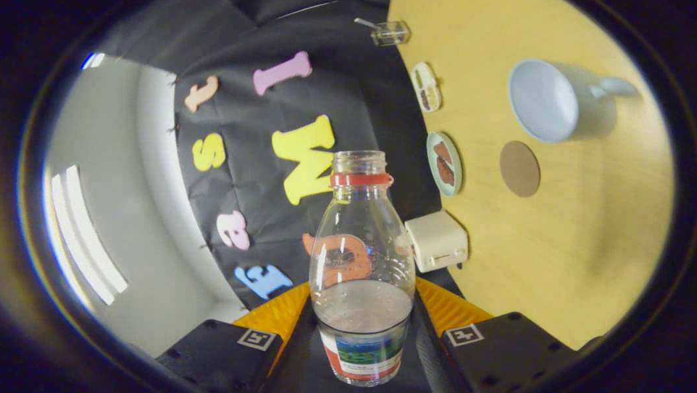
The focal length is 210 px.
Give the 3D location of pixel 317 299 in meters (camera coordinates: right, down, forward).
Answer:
(-0.016, 0.059, 0.096)

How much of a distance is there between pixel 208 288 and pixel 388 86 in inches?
85.99

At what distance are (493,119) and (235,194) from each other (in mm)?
1129

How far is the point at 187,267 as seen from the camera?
4.817 ft

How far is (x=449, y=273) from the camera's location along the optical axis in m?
0.885

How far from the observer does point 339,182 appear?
0.315ft

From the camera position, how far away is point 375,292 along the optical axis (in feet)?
0.292

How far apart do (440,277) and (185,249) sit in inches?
74.56

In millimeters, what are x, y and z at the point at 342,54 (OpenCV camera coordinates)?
(-33, -678, 708)

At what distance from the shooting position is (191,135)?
996 millimetres

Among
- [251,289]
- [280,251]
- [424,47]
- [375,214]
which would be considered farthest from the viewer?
[251,289]

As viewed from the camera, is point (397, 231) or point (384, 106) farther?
point (384, 106)

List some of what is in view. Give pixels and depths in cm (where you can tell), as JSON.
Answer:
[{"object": "light blue ceramic mug", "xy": [547, 103]}, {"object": "small clear glass box", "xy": [390, 33]}, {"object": "clear glass bottle", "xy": [361, 266]}, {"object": "round brown coaster", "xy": [520, 168], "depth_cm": 25.1}, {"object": "pale yellow wooden table", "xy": [564, 266]}, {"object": "small cream toaster", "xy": [438, 240], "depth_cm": 54.2}]

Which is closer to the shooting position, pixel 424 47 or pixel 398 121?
pixel 424 47

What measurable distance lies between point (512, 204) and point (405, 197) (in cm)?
52.2

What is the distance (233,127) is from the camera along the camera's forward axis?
921mm

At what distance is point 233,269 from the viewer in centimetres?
119.0

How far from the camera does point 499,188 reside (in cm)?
34.1
